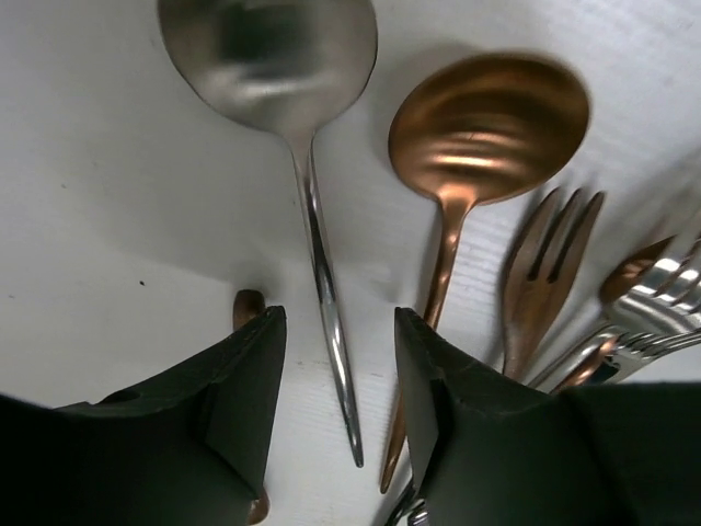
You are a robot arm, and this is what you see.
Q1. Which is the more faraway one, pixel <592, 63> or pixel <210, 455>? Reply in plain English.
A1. Pixel <592, 63> is farther.

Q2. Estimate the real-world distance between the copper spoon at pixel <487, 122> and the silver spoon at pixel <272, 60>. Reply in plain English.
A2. Straight line: 5.4 cm.

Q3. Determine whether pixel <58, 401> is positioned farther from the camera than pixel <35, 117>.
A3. yes

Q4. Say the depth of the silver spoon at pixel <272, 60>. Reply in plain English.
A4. Approximately 10.2 cm.

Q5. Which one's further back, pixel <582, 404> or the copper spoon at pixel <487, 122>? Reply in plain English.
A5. The copper spoon at pixel <487, 122> lies farther out.

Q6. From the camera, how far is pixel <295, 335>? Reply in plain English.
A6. It's roughly 16.6 cm from the lens.

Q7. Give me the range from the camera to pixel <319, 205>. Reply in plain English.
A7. That's 13.5 cm.

